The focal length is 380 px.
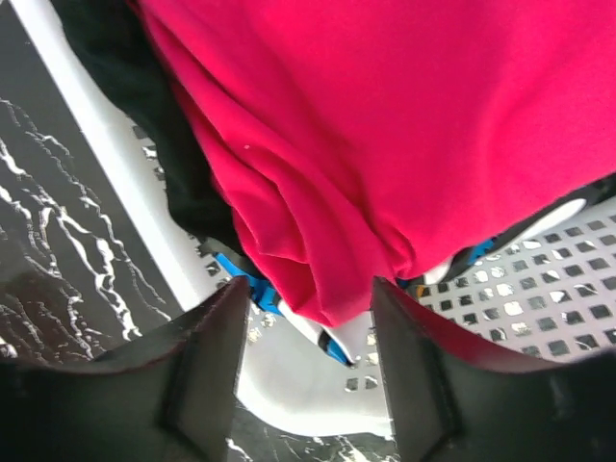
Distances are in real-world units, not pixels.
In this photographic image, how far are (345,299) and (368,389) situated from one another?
0.050m

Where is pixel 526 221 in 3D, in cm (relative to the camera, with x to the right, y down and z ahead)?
(10.3, -0.6, 18.1)

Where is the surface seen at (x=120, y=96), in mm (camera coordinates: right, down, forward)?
(-74, -54, 145)

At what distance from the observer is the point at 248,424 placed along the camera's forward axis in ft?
1.145

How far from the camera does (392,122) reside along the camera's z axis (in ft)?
0.528

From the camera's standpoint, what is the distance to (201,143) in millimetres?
169

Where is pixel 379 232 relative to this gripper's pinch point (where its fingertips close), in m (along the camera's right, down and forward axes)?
(0.033, -0.021, 0.024)

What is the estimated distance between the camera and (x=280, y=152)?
0.525 ft

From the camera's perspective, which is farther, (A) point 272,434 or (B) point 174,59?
(A) point 272,434

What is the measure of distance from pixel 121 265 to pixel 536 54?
0.326 m

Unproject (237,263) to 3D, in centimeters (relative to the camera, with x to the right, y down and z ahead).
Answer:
(-3.5, 1.3, 17.9)

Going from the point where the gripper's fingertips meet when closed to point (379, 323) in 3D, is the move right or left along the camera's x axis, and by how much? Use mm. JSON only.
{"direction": "right", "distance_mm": 26}

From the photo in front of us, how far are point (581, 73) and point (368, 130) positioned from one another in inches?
3.29

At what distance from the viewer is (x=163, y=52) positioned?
15.8 cm

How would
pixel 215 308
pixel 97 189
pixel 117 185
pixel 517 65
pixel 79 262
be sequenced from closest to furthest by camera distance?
1. pixel 215 308
2. pixel 517 65
3. pixel 117 185
4. pixel 97 189
5. pixel 79 262

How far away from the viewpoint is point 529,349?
16.2 cm

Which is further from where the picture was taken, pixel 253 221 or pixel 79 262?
pixel 79 262

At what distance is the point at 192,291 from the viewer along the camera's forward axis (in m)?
0.178

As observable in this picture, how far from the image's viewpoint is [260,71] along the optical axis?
0.525 ft

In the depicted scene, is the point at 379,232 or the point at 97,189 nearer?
the point at 379,232

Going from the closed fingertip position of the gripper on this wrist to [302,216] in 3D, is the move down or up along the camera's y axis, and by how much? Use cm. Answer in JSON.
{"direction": "up", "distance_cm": 2.7}

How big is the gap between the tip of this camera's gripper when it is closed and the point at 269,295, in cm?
4.7

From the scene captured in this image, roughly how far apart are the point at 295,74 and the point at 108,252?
251 mm

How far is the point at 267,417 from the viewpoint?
7.49 inches

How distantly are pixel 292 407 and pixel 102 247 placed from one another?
0.769ft

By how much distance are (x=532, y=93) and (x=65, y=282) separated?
39.5cm

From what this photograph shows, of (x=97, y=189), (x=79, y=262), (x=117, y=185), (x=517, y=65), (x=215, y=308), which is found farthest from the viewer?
(x=79, y=262)
